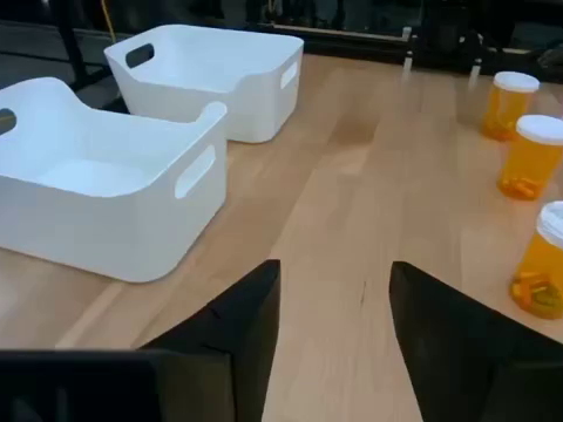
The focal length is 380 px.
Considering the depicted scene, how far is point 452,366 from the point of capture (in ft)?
0.220

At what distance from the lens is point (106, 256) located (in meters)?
0.259

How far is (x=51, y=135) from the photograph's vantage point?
14.36 inches

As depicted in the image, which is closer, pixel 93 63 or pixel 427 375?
pixel 427 375

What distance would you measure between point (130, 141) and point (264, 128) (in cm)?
13.5

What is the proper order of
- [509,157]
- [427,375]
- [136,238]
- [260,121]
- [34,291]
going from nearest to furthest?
[427,375], [136,238], [34,291], [509,157], [260,121]

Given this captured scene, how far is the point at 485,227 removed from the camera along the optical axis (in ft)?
1.025

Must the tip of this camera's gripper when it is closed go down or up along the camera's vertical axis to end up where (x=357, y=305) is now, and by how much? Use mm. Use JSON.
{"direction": "down", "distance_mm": 43}

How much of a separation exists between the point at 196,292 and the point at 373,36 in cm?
59.8

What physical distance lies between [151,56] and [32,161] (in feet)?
0.688

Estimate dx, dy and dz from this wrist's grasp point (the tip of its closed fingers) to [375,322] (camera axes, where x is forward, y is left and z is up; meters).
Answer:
(0.133, -0.045, -0.052)

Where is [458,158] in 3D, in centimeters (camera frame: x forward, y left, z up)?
(40.0, -19.1, 5.6)

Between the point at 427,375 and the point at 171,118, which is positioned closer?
the point at 427,375

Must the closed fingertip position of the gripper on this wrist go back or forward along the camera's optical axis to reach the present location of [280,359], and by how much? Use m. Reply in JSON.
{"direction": "forward", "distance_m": 0.116}

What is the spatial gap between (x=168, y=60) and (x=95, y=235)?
0.337 metres

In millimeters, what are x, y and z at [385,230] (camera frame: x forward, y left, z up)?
(312, -87, -16)

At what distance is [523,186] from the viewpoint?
0.335 meters

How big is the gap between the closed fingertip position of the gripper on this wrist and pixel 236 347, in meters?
0.051

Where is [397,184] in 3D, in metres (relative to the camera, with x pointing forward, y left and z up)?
(0.364, -0.113, 0.025)

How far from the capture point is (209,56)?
0.506 meters

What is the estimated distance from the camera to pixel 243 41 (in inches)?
18.92

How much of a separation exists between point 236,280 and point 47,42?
4.078 m

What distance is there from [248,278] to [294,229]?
222 millimetres

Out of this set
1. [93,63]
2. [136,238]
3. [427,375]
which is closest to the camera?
[427,375]

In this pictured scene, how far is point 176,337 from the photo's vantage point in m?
0.065

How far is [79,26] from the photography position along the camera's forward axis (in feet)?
11.389

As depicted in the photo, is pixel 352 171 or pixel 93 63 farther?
pixel 93 63
